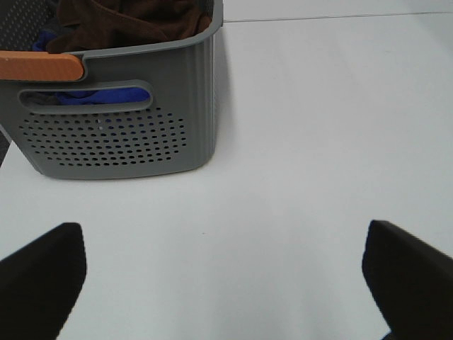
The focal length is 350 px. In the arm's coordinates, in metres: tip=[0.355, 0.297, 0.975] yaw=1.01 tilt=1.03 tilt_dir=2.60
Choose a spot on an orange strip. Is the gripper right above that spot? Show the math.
Orange strip: at (39, 67)
Going straight down, the gripper lands: below the image
Error right in the image ≈ -0.150 m
Error up in the image ≈ 0.183 m
Image right, in the arm's axes = (cos(yaw), sin(yaw)) = (cos(1.01), sin(1.01)) = (0.532, 0.847)
Image up, in the arm's axes = (-sin(yaw), cos(yaw)) = (-0.847, 0.532)
Move = error right · image right + error up · image up = -0.150 · (0.532, 0.847) + 0.183 · (-0.847, 0.532) = (-0.235, -0.030) m
Goal = tip + move = (0.355, 0.297) + (-0.235, -0.030) = (0.120, 0.267) m
Length of the move = √((-0.235)² + (-0.030)²) = 0.237 m
Lined up (within 0.02 m)? 0.237 ≥ 0.02, so no
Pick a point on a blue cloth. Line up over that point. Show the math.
Blue cloth: at (107, 95)
Going straight down, the gripper lands: below the image
Error right in the image ≈ -0.114 m
Error up in the image ≈ 0.205 m
Image right, in the arm's axes = (cos(yaw), sin(yaw)) = (cos(1.01), sin(1.01)) = (0.532, 0.847)
Image up, in the arm's axes = (-sin(yaw), cos(yaw)) = (-0.847, 0.532)
Move = error right · image right + error up · image up = -0.114 · (0.532, 0.847) + 0.205 · (-0.847, 0.532) = (-0.234, 0.013) m
Goal = tip + move = (0.355, 0.297) + (-0.234, 0.013) = (0.121, 0.310) m
Length of the move = √((-0.234)² + 0.013²) = 0.234 m
Already lined up (within 0.02 m)? 0.234 ≥ 0.02, so no
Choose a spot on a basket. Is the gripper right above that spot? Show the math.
Basket: at (121, 135)
Going straight down, the gripper lands: below the image
Error right in the image ≈ -0.110 m
Error up in the image ≈ 0.196 m
Image right, in the arm's axes = (cos(yaw), sin(yaw)) = (cos(1.01), sin(1.01)) = (0.532, 0.847)
Image up, in the arm's axes = (-sin(yaw), cos(yaw)) = (-0.847, 0.532)
Move = error right · image right + error up · image up = -0.110 · (0.532, 0.847) + 0.196 · (-0.847, 0.532) = (-0.225, 0.011) m
Goal = tip + move = (0.355, 0.297) + (-0.225, 0.011) = (0.130, 0.308) m
Length of the move = √((-0.225)² + 0.011²) = 0.225 m
Lined up (within 0.02 m)? 0.225 ≥ 0.02, so no
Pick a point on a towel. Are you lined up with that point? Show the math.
Towel: at (128, 21)
Going straight down, the gripper lands: below the image
Error right in the image ≈ -0.117 m
Error up in the image ≈ 0.343 m
Image right, in the arm's axes = (cos(yaw), sin(yaw)) = (cos(1.01), sin(1.01)) = (0.532, 0.847)
Image up, in the arm's axes = (-sin(yaw), cos(yaw)) = (-0.847, 0.532)
Move = error right · image right + error up · image up = -0.117 · (0.532, 0.847) + 0.343 · (-0.847, 0.532) = (-0.353, 0.083) m
Goal = tip + move = (0.355, 0.297) + (-0.353, 0.083) = (0.002, 0.380) m
Length of the move = √((-0.353)² + 0.083²) = 0.363 m
Lined up (within 0.02 m)? 0.363 ≥ 0.02, so no
